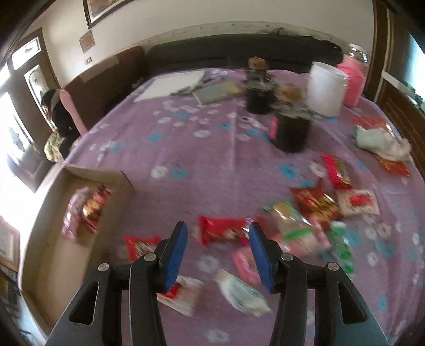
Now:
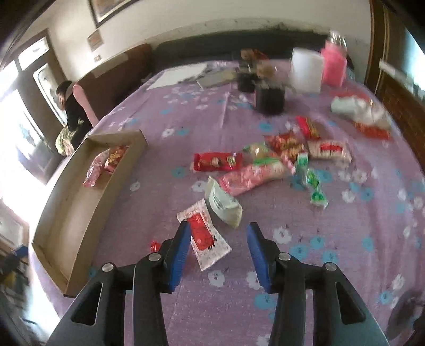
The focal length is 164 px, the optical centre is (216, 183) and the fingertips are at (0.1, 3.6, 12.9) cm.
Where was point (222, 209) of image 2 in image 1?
[242, 307]
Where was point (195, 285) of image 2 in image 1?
out of view
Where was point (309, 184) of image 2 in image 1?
[341, 258]
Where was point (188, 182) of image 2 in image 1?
[192, 255]
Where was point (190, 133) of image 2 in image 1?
[190, 176]
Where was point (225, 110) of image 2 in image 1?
[233, 142]
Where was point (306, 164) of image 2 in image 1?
[341, 234]
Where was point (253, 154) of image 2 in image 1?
[278, 219]
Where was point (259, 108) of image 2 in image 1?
[280, 143]
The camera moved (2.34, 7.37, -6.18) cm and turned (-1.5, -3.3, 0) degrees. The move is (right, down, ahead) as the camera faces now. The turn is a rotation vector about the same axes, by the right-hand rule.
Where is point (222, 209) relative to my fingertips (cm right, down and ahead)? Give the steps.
In image 1: (242, 307)
Lens distortion: too large to triangulate
Depth ≈ 16.8 cm
Right of the camera = (x - centre x) · depth / focal length = (222 - 216) · 16.8 / 164 = 0.6 cm
Down from the camera = (y - centre y) · depth / focal length = (209 - 183) · 16.8 / 164 = 2.7 cm
Offset = (right, down, depth) - fingertips = (0.6, 2.7, 16.8) - (0.1, 3.6, 12.9) = (0.5, -0.9, 3.9) cm
If I closed now, would that point be between the fingertips? no
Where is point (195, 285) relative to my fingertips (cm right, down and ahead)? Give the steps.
In image 1: out of view, so can't triangulate
Depth ≈ 14.6 cm
Right of the camera ≈ -2.2 cm
Down from the camera ≈ 10.7 cm
Offset = (right, down, depth) - fingertips = (-2.2, 10.7, 14.6) - (0.1, 3.6, 12.9) = (-2.3, 7.1, 1.7) cm
If I closed now, would that point be between the fingertips? no
